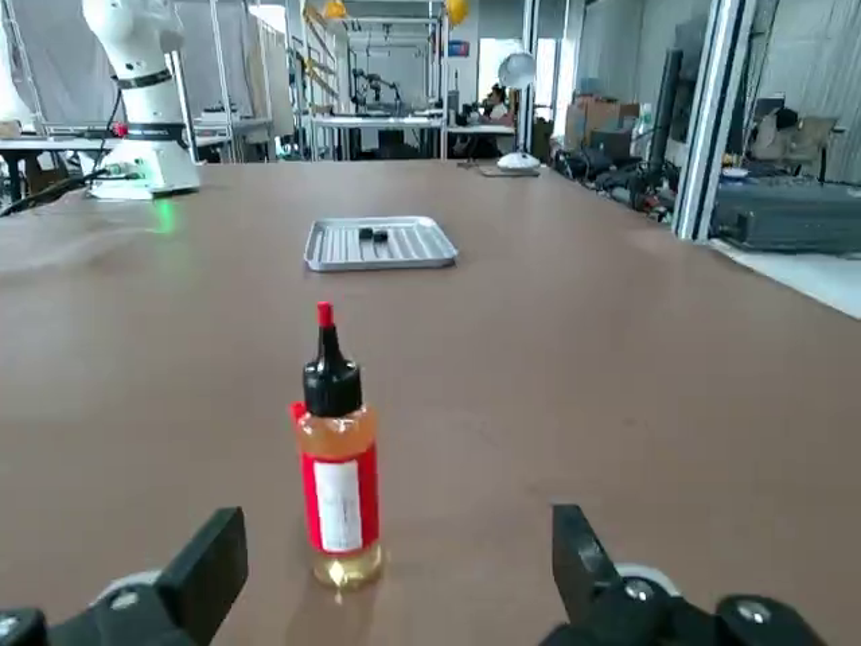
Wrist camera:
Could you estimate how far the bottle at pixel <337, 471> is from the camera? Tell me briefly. About 0.204m.
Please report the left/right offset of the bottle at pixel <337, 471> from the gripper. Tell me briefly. Approximately 0.029m left.
